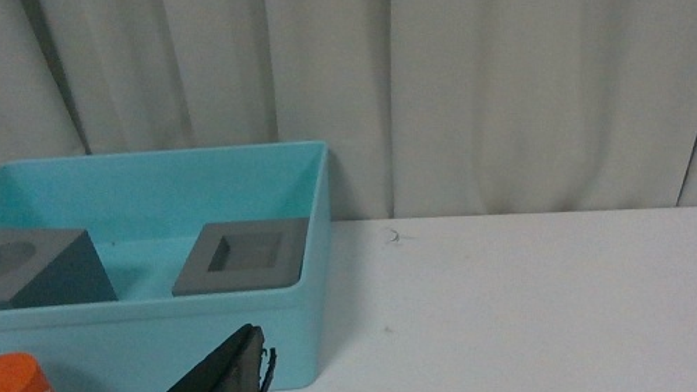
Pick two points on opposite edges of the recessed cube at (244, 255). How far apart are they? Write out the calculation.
Physical size ~ 8.8 cm
Edges: (188, 260), (303, 251)
Size in pixels = sqrt((303 - 188)**2 + (260 - 251)**2) = 115 px
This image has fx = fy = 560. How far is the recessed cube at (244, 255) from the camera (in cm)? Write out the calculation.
Depth = focal length * physical size / size in pixels = 560 * 8.8 / 115 = 42.9 cm
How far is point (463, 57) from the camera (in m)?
0.509
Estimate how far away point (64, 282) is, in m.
0.436
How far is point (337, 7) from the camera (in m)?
0.492
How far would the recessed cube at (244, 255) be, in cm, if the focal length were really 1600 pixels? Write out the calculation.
Depth = focal length * physical size / size in pixels = 1600 * 8.8 / 115 = 122.4 cm
